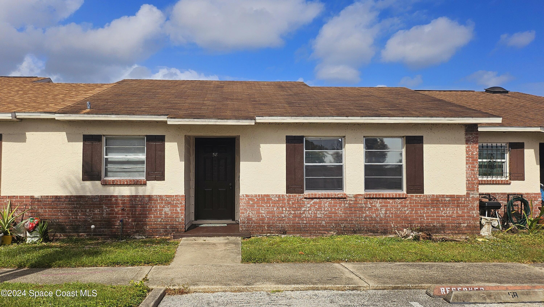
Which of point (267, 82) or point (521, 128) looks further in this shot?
point (267, 82)

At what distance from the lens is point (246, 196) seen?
8.89 meters

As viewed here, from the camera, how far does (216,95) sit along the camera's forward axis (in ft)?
36.2

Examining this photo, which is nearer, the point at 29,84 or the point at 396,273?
the point at 396,273

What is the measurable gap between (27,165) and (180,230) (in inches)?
155

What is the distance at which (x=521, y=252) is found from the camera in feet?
24.7

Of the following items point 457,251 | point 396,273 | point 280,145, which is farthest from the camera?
point 280,145

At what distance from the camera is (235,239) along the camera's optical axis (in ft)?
27.9

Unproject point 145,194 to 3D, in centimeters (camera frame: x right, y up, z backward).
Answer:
(-306, -100, -875)

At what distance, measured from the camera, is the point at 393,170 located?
930 centimetres

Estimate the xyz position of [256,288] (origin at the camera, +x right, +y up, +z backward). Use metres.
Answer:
(-0.23, -1.98, -5.30)

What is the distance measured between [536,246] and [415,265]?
12.6ft

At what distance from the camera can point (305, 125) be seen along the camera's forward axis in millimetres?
9047

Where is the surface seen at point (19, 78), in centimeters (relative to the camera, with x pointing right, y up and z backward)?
(-943, 281, -1352)

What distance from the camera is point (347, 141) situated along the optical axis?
9.11 meters

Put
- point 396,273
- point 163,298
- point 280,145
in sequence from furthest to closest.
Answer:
point 280,145, point 396,273, point 163,298

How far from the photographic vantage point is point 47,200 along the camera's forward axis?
8.59 m

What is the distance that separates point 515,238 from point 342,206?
4.38 metres

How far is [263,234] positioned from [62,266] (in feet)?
14.1

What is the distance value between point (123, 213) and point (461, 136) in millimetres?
8638

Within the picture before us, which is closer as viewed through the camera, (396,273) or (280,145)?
(396,273)

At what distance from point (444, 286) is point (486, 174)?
6.98 metres

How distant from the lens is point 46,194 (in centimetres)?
862
